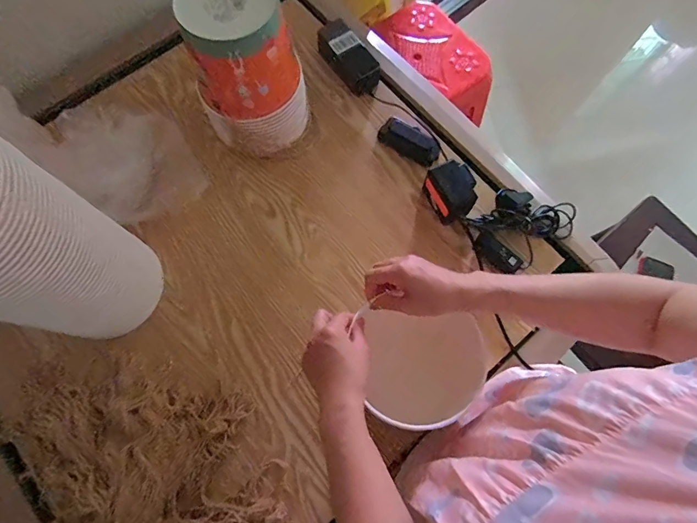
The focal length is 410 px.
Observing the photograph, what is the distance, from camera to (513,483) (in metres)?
0.310

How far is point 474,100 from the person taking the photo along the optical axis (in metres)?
1.009

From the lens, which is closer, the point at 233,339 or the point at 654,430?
the point at 654,430

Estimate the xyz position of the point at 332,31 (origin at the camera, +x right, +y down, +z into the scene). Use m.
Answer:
(-0.028, -0.414, 0.744)

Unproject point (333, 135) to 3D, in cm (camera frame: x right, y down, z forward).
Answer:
(-2.6, -22.1, 72.3)

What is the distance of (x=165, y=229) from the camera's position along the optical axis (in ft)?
2.133

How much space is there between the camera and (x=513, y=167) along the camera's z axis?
28.13 inches

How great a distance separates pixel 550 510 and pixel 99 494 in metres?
0.512

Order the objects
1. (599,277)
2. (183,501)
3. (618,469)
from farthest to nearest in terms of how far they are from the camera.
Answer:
(183,501), (599,277), (618,469)

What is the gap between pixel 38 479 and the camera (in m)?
0.534

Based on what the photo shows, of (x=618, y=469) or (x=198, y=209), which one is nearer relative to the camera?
(x=618, y=469)

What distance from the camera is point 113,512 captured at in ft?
1.646

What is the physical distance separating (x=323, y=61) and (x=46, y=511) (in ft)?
2.627

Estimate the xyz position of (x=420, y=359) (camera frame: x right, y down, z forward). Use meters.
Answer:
(0.111, 0.150, 0.633)

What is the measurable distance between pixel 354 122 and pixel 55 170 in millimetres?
470

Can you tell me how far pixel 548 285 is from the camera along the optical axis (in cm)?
44.0

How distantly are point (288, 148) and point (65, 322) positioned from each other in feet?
1.366

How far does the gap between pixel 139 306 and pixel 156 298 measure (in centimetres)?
2.9

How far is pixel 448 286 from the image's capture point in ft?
1.520

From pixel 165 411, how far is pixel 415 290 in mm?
373

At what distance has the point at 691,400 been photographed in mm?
268

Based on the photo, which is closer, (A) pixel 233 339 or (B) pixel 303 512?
(B) pixel 303 512

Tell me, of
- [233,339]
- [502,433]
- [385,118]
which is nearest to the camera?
[502,433]
